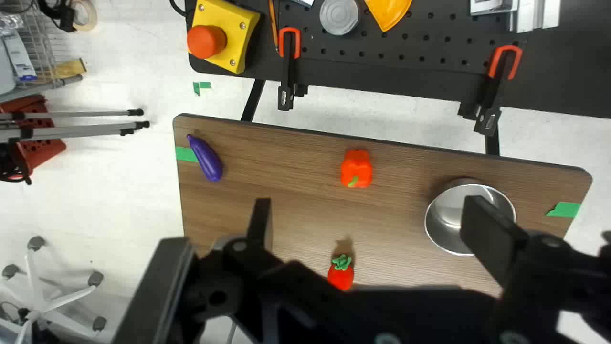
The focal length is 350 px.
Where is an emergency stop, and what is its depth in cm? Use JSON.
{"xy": [224, 35], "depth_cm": 44.8}
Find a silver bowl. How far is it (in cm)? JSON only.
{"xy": [434, 224], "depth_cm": 55.9}
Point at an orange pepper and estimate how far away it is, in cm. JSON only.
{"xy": [356, 168], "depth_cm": 49.0}
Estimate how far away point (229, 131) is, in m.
0.573
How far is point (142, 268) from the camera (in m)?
1.903
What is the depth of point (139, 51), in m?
1.315
